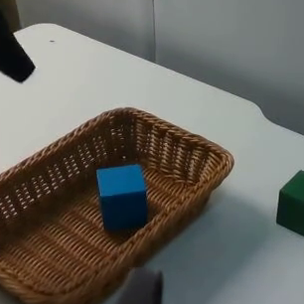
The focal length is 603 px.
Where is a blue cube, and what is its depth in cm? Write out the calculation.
Location: (123, 195)
Endpoints: (119, 166), (127, 230)
Size in pixels = √((127 - 119)² + (230 - 166)²) = 64 px
Actual size ≈ 7.3 cm
Distance = focal length · actual size / size in pixels = 603 · 7.3 / 64 = 68.8 cm
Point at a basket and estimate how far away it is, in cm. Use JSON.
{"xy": [26, 280], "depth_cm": 54.6}
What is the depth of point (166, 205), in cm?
72.8
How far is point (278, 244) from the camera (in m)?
0.685
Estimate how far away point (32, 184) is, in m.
0.703
